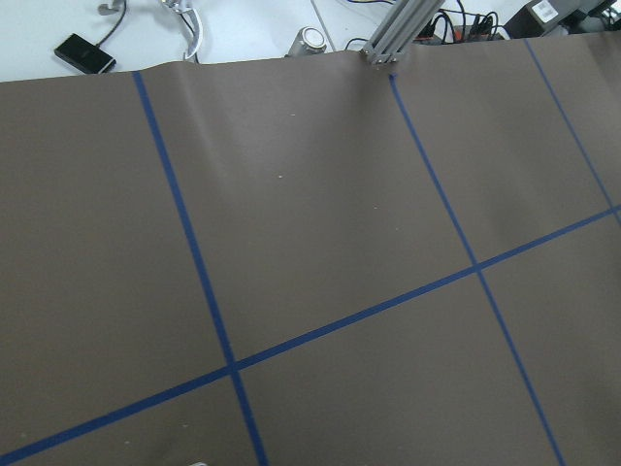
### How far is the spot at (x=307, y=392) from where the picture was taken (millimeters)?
535

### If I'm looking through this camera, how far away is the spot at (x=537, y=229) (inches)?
30.6

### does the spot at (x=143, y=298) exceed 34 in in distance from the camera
No.

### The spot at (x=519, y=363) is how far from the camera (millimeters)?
668

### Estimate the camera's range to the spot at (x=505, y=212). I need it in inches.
30.0

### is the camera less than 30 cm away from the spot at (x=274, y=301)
No.

